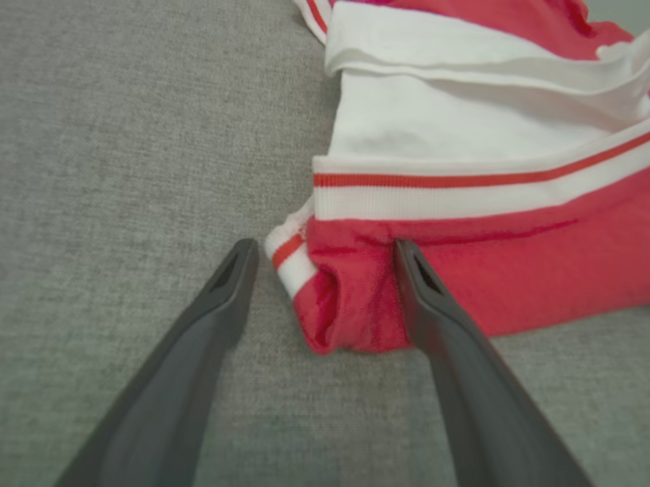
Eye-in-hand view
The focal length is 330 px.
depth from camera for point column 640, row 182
Depth: 12.2 centimetres.
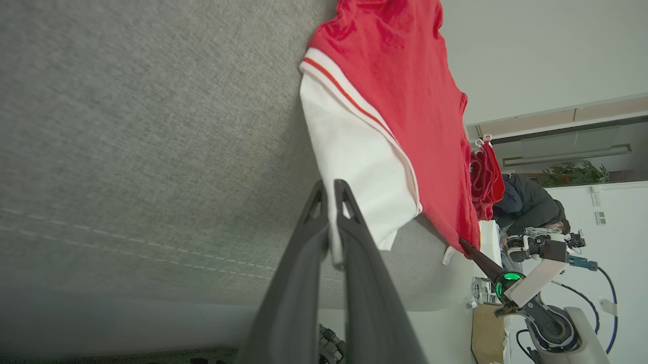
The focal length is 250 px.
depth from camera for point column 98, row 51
Depth: 7.9 centimetres.
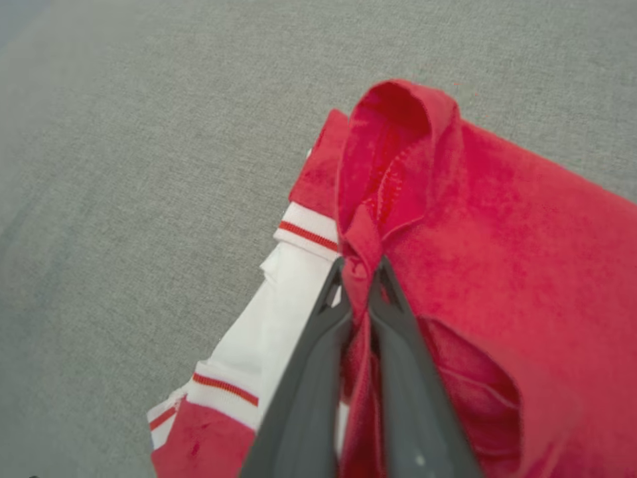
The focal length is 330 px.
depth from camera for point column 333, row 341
Depth: 7.2 centimetres.
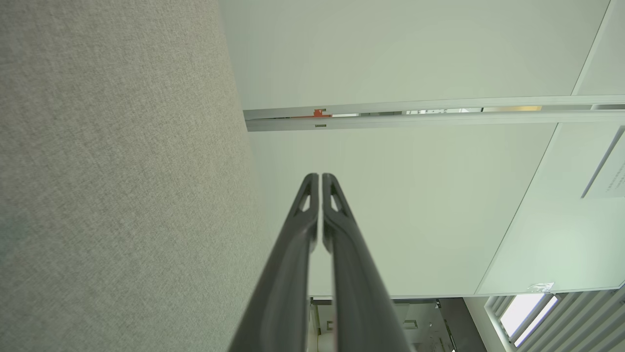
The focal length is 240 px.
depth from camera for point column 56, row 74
Depth: 12.3 centimetres.
